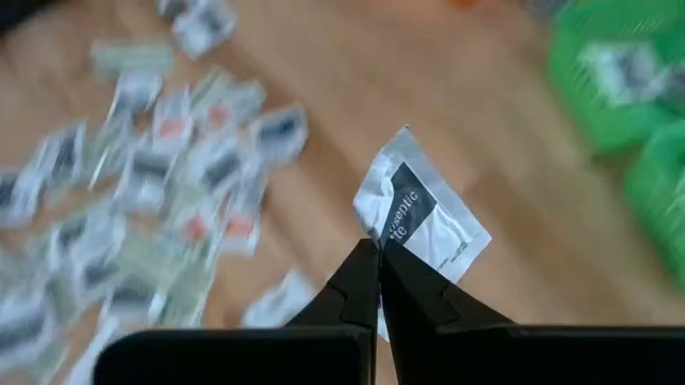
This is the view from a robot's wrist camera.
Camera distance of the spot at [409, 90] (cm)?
roughly 31.0 centimetres
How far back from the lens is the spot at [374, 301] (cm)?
roughly 6.7 centimetres
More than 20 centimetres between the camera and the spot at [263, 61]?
yep
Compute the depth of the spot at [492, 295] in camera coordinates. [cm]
roughly 24.5 centimetres
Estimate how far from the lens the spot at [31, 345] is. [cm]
roughly 26.7 centimetres
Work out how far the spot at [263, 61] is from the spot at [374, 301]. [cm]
roughly 32.4 centimetres
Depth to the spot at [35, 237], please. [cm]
roughly 29.7 centimetres
